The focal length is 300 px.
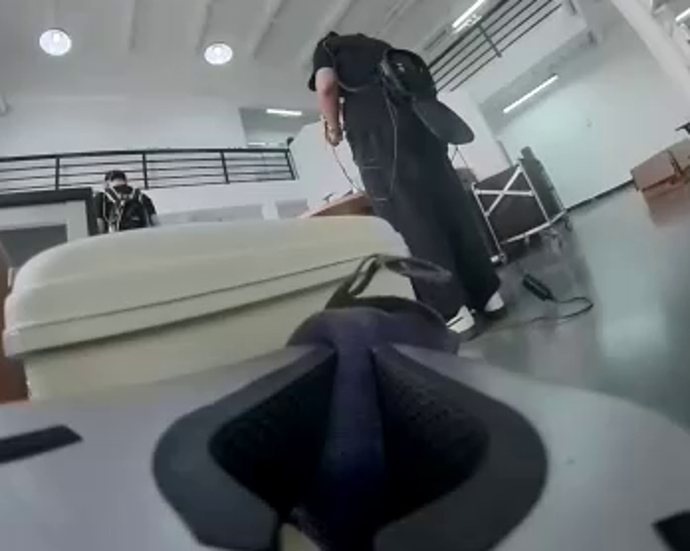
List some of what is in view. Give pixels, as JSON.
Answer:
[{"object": "cloth", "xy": [359, 383]}]

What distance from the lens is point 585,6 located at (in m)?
2.112

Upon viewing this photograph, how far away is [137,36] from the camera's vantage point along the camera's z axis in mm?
3983

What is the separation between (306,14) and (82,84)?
193.19 inches

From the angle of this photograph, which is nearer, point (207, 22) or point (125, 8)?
point (125, 8)

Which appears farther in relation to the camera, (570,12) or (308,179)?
(308,179)

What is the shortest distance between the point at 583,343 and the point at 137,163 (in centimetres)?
620.3

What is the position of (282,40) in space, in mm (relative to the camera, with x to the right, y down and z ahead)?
(-1501, -5250, 5337)

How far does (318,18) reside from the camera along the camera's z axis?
4.951 m

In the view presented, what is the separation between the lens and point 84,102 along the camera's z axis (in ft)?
12.827

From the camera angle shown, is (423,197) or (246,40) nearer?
(423,197)

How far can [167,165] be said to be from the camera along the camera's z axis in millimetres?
4844

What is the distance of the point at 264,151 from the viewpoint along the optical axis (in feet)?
19.945

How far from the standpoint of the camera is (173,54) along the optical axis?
4774 millimetres

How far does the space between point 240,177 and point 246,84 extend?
2.520m

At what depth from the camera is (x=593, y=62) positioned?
10.399 ft

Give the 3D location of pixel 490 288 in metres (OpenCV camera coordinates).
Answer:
(0.589, 0.071, 1.165)

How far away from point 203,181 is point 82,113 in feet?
8.896
